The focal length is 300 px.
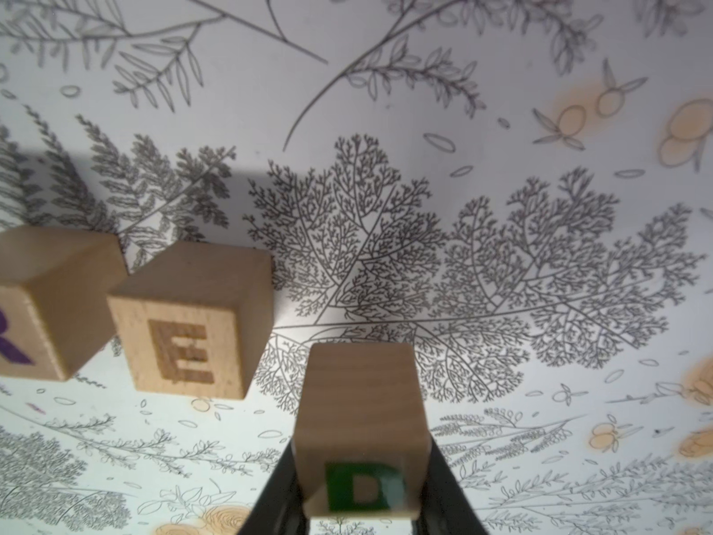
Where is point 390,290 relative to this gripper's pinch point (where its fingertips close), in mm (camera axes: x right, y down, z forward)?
(11, -44, 3)

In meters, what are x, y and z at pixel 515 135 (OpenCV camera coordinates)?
(0.041, -0.032, 0.077)

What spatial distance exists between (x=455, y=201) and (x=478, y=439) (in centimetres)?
10.2

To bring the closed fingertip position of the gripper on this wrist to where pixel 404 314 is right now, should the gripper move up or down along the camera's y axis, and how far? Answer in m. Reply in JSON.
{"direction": "up", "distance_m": 0.036}

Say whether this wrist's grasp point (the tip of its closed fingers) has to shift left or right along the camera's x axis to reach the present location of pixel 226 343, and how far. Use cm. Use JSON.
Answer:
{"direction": "left", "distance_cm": 3.2}

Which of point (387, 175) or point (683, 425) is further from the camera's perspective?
point (683, 425)

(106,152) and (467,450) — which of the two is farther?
(467,450)

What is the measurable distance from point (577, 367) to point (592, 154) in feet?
0.238

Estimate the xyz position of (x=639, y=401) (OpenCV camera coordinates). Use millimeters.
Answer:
(112, 49, 118)

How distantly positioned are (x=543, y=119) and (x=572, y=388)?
0.095 meters

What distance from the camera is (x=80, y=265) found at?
0.081 meters

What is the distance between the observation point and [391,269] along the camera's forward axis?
0.095 metres

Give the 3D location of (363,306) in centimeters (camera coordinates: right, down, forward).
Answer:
(0.3, 1.2, 10.1)

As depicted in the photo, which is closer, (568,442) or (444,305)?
(444,305)

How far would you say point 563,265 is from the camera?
9.3 cm

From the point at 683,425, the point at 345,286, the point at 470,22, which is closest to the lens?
the point at 470,22

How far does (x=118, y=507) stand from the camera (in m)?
0.163

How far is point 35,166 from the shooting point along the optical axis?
0.083 metres

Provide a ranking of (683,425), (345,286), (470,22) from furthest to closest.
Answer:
(683,425), (345,286), (470,22)

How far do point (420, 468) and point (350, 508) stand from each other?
0.75 inches

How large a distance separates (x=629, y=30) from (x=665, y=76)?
1.4 cm

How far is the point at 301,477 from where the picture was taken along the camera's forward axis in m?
0.068

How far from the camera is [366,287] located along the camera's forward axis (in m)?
0.098

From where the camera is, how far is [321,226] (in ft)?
0.293

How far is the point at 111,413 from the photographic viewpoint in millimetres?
129

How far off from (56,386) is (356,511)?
5.27 inches

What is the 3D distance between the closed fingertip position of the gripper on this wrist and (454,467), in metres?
0.073
